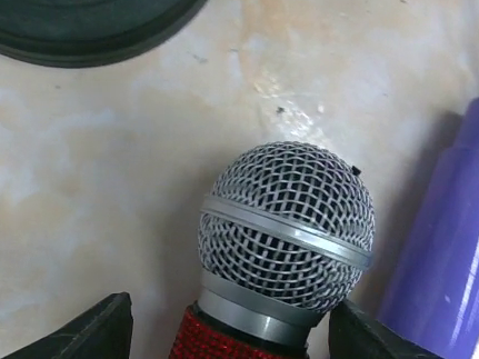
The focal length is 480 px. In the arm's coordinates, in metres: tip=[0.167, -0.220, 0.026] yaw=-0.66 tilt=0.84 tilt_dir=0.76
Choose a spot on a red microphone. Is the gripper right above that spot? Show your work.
Red microphone: pixel (288, 217)
Going straight down, the gripper lands at: (225, 310)
Gap right in the image ≈ 0.009 m
Gap up in the image ≈ 0.027 m
Image right, in the arm's axes = (cos(yaw), sin(yaw)) = (cos(-0.66), sin(-0.66)) = (0.790, -0.613)
Image up, in the arm's axes = (-sin(yaw), cos(yaw)) = (0.613, 0.790)
Move = gap right · image right + gap up · image up = 0.009 · (0.790, -0.613) + 0.027 · (0.613, 0.790) = (0.024, 0.016) m
New position = tip + move = (0.167, -0.220) + (0.024, 0.016) = (0.191, -0.204) m
Distance to move = √(0.024² + 0.016²) = 0.029 m
Lined up (within 0.02 m)? 0.029 ≥ 0.02, so no
